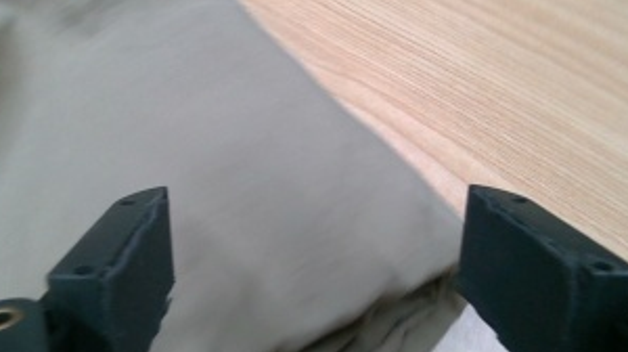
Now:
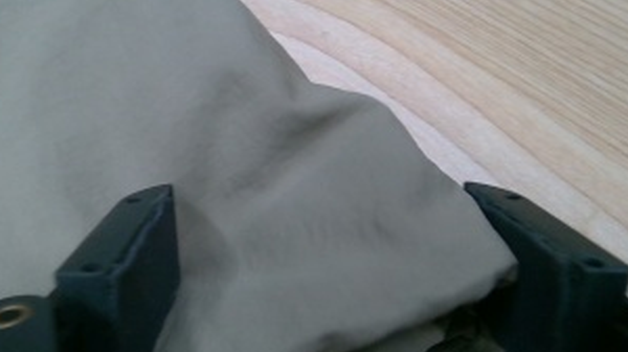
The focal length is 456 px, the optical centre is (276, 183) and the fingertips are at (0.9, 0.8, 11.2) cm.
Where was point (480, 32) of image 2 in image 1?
[452, 117]
